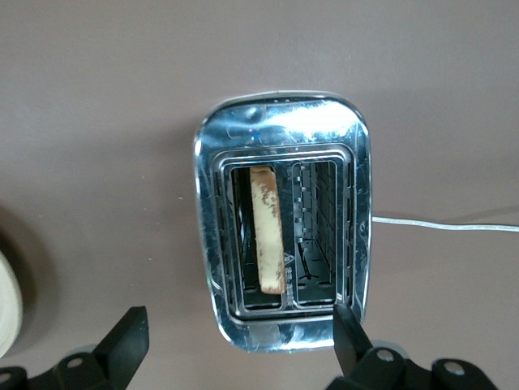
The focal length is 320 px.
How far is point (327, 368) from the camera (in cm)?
54.6
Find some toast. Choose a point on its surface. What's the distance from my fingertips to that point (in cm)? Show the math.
Where the fingertips would meet: at (240, 310), depth ≈ 16.4 cm
Toast: at (268, 240), depth ≈ 28.0 cm
Forward = object depth - fingertip depth = 28.0 - 16.4 = 11.6 cm
Right of the fingertips ≈ 1.7 cm
Down from the fingertips ≈ -2.0 cm
Total distance = √(forward² + right² + down²) = √(11.6² + 1.7² + (-2.0)²) = 11.9 cm
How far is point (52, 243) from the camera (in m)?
0.474
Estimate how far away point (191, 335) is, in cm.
52.4
